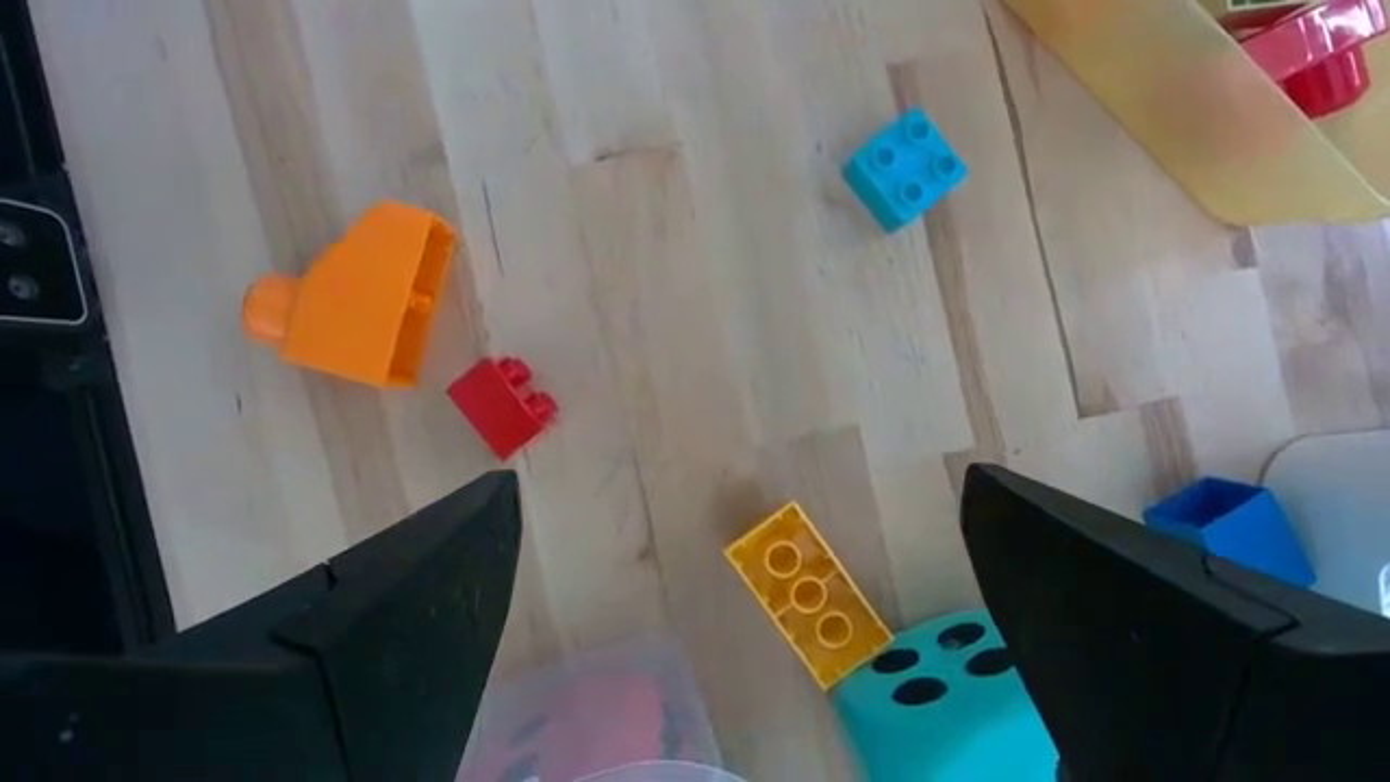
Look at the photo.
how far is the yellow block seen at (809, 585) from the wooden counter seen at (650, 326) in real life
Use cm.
11.5 centimeters
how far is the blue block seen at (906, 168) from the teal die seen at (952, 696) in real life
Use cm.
18.3 centimeters
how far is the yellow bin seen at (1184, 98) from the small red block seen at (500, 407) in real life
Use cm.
26.6 centimeters
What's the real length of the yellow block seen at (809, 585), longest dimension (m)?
0.065 meters
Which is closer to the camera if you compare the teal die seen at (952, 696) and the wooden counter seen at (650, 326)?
the teal die
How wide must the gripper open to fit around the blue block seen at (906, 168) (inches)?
1.5 inches
